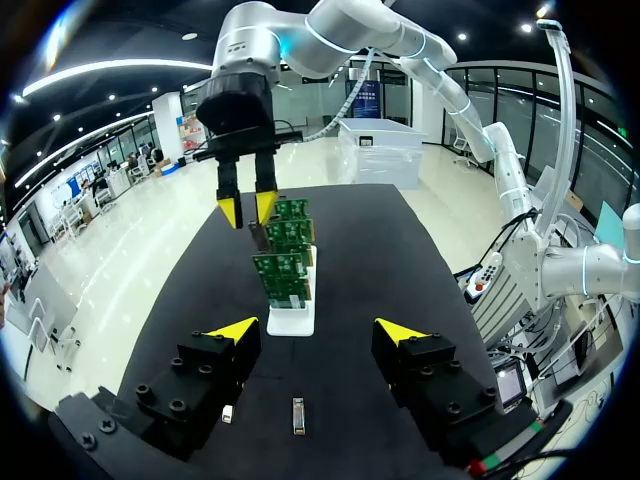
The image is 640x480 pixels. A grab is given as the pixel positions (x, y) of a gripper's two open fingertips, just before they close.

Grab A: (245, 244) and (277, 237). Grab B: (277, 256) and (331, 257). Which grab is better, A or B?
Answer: A

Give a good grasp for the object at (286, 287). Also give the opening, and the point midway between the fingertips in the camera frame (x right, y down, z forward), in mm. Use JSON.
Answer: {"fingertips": [[242, 244], [306, 241]], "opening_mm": 80, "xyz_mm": [-59, 0, 249]}

